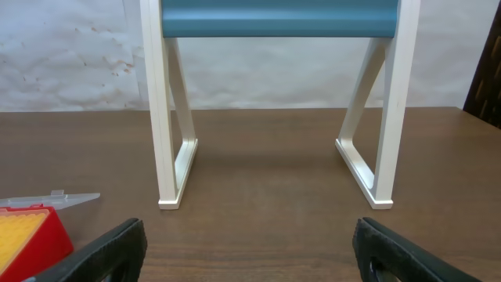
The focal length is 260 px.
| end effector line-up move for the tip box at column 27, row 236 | Left 0.20 m and down 0.11 m |
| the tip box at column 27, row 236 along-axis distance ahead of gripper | 0.09 m |
